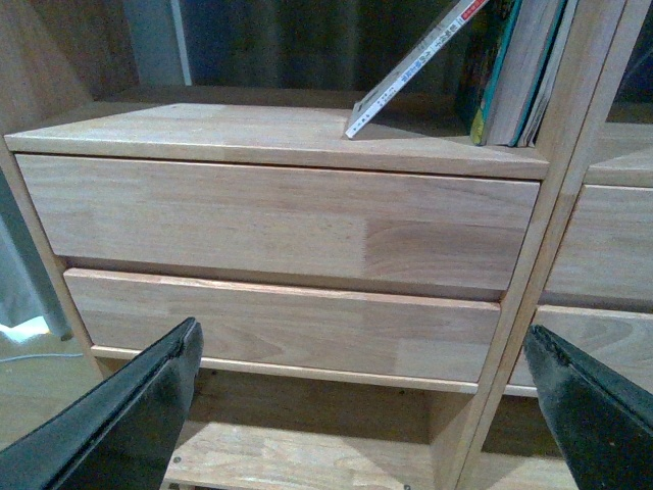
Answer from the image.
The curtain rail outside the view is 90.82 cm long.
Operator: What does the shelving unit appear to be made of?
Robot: Light-coloured wood
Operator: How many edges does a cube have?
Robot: Twelve edges
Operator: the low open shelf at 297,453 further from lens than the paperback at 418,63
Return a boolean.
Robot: True
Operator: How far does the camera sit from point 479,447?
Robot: 638 mm.
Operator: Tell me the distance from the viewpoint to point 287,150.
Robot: 399 mm.
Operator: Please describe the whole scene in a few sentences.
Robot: A pale wooden shelving unit with wide, flat-fronted panels stands in front of the camera, with an open space near the floor. A few books are on its upper surface, some upright at the right and one leaning at a slant. Dark gripper fingers show at the lower left and right of the view.
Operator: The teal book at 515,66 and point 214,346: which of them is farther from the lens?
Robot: Point 214,346.
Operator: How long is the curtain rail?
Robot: The curtain rail is 90.82 cm long.
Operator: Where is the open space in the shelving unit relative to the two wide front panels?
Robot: The open space is under the two wide front panels.
